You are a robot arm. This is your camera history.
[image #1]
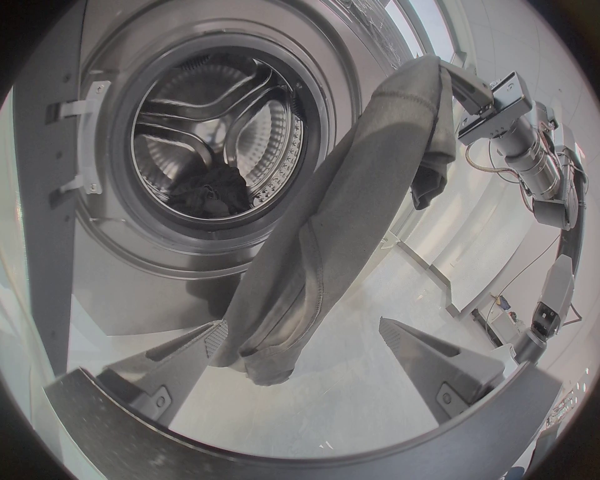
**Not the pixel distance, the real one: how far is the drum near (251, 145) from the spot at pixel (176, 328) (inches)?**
about 22.2 inches

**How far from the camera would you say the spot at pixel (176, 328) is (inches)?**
about 13.0 inches

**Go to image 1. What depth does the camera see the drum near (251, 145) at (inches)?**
about 17.4 inches

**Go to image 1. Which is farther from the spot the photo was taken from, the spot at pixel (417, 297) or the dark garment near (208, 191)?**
the spot at pixel (417, 297)

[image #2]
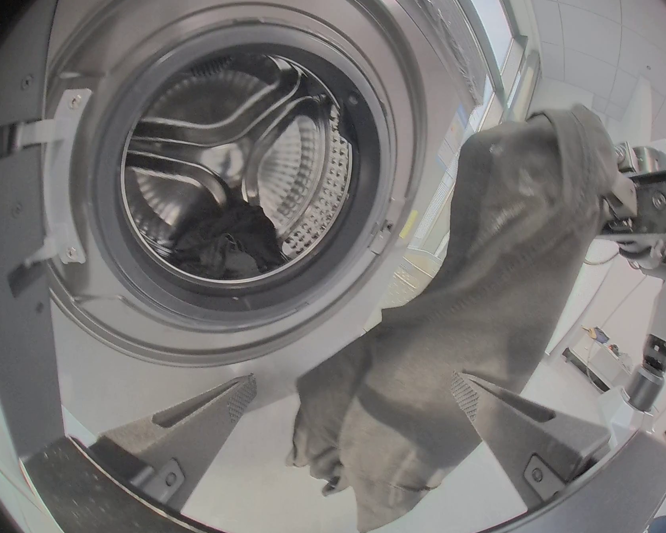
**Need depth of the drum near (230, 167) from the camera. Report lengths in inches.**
about 14.8 inches

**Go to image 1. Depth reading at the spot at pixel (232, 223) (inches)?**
about 12.7 inches

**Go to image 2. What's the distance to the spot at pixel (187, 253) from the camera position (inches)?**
about 12.1 inches

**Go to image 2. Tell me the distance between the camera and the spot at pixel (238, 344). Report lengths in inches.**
about 10.2 inches

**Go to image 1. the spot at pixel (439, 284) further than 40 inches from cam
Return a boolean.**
true

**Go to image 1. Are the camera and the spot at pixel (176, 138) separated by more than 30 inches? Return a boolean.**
false

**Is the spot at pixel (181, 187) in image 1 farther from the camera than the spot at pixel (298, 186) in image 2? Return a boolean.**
false

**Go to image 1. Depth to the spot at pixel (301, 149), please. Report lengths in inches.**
about 11.8 inches

